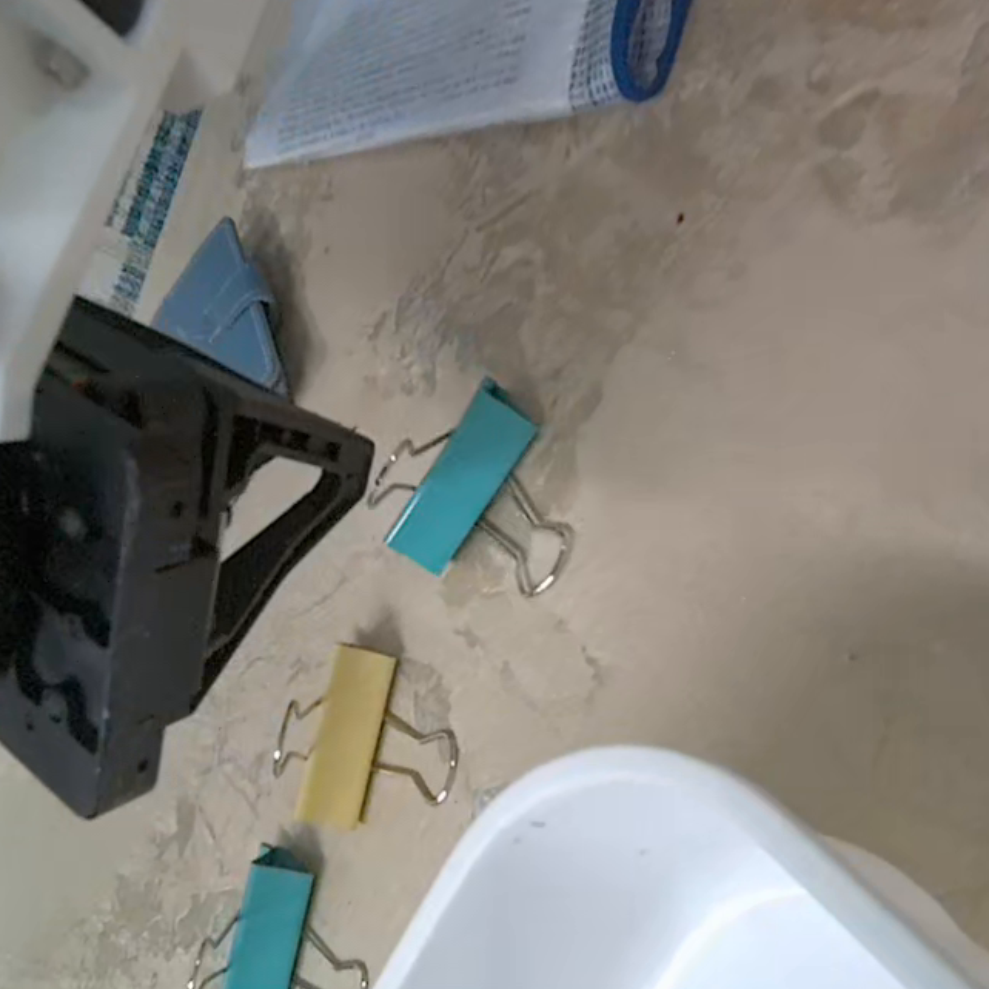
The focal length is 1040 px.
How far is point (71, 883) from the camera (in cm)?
46.2
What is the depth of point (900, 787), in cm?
20.1
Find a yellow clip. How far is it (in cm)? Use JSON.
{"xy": [359, 697], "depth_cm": 31.6}
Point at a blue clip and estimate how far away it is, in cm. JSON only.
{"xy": [452, 504], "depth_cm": 30.1}
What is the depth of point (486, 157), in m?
0.35
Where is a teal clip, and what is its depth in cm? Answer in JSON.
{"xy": [256, 978], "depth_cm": 32.1}
